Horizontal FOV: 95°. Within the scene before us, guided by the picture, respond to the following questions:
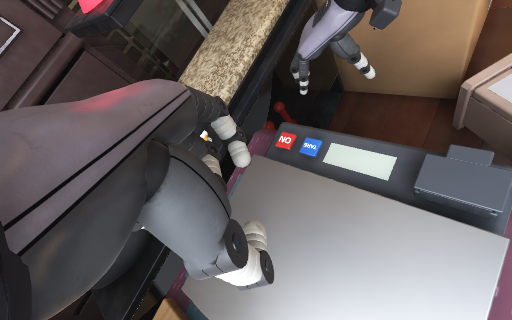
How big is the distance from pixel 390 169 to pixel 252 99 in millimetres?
412

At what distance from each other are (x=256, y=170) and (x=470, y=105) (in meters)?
0.696

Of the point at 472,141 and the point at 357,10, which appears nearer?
the point at 357,10

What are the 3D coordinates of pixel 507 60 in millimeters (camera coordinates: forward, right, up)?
(594, 631, 250)

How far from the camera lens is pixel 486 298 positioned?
0.167 metres

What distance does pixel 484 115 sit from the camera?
0.627m

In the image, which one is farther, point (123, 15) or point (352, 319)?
point (123, 15)

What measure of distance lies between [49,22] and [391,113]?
1.107m

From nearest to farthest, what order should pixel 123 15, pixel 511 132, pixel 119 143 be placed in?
pixel 119 143 < pixel 123 15 < pixel 511 132

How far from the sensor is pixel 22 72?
0.586 m

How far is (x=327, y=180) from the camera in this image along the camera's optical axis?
26.4 centimetres

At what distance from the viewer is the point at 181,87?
0.370 ft

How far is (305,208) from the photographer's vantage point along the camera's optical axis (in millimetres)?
263

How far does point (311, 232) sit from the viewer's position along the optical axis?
0.248 m

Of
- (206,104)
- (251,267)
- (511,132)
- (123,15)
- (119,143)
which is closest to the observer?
(119,143)

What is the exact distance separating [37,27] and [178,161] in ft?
2.606

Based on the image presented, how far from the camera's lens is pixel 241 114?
58.4 cm

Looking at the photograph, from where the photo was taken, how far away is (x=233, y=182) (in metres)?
0.393

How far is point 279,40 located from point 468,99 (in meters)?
0.538

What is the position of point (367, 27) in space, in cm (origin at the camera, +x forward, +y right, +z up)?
(72.1, 34.0, 40.3)

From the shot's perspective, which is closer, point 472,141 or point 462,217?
point 462,217

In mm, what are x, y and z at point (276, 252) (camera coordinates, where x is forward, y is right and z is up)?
(258, 22, -101)

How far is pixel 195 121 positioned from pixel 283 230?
0.191 meters
